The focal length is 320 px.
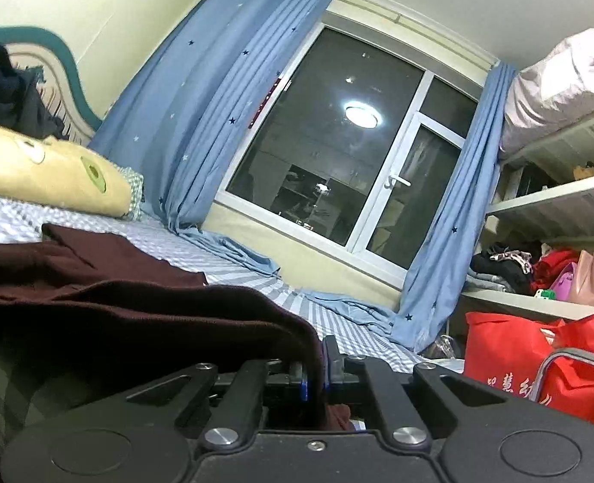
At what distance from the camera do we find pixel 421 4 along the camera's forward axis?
1.594m

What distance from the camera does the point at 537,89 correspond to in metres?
1.120

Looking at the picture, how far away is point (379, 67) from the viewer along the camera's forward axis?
6.213ft

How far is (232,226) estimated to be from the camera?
5.588 ft

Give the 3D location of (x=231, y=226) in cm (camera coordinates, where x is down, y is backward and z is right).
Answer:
(-8.5, -170.3, -35.2)

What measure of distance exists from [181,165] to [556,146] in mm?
1893

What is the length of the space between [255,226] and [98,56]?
1.378 m

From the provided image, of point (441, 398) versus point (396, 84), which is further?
point (396, 84)

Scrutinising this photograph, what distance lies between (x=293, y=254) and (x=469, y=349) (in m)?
1.093

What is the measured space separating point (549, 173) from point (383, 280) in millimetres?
1145

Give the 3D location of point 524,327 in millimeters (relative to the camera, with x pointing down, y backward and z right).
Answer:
(193, -595, 532)

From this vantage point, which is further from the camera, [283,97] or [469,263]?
[283,97]

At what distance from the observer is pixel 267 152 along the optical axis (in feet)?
6.122

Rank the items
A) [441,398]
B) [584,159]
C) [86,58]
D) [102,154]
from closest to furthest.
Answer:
[441,398] < [584,159] < [86,58] < [102,154]

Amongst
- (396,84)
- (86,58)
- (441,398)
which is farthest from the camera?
(396,84)

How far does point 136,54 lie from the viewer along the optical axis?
5.216 ft

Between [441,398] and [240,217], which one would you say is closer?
[441,398]

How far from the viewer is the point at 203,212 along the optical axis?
1605 mm

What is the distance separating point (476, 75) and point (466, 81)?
10.3 cm

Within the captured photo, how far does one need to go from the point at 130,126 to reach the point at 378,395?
2040mm

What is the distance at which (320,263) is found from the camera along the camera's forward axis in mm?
1695

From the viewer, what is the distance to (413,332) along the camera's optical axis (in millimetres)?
1294

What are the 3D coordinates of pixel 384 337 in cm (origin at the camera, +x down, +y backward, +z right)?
(38.5, -122.3, 35.3)
